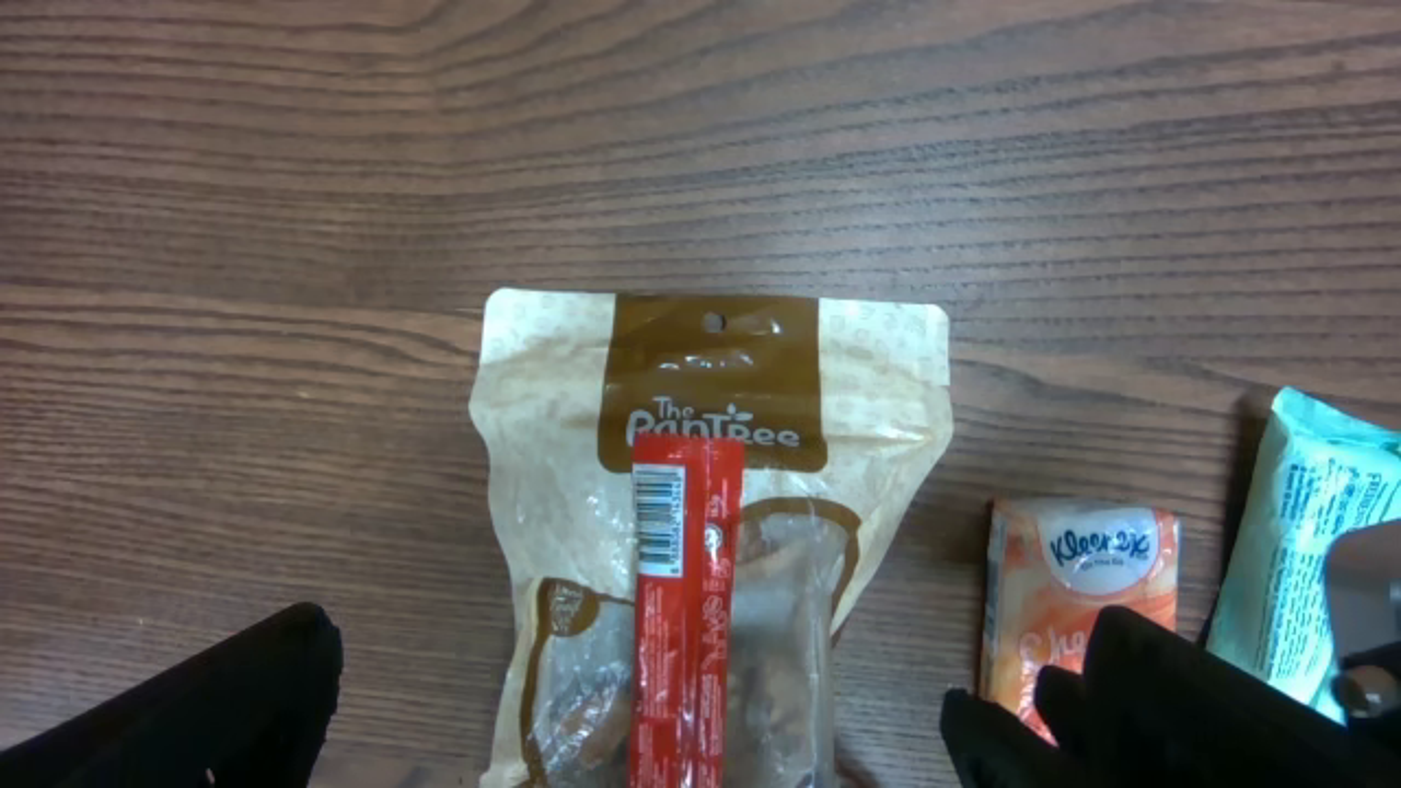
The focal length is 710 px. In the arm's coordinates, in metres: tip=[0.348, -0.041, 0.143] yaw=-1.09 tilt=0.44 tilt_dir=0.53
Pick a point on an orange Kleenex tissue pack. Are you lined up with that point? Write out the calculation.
Orange Kleenex tissue pack: at (1082, 554)
Going straight down, the gripper lands at: (709, 505)
Gap right in the image ≈ 0.115 m
Gap up in the image ≈ -0.016 m
Image right, in the arm's axes = (cos(yaw), sin(yaw)) = (cos(-1.09), sin(-1.09)) = (0.462, -0.887)
Image up, in the arm's axes = (-sin(yaw), cos(yaw)) = (0.887, 0.462)
Move = gap right × image right + gap up × image up = 0.115 × (0.462, -0.887) + (-0.016) × (0.887, 0.462) = (0.039, -0.109) m
New position = tip + move = (0.348, -0.041) + (0.039, -0.109) = (0.387, -0.150) m
Distance to move = √(0.039² + (-0.109)²) = 0.116 m
Lined up (within 0.02 m)? 0.116 ≥ 0.02, so no
